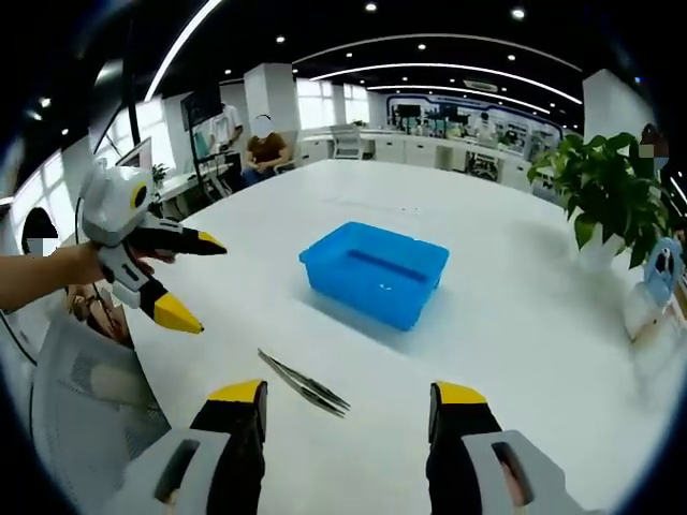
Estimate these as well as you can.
<question>Point to the tweezers, then give the depth in millimetres.</question>
<answer>column 306, row 382, 216 millimetres</answer>
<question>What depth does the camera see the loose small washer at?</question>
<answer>Not in frame.</answer>
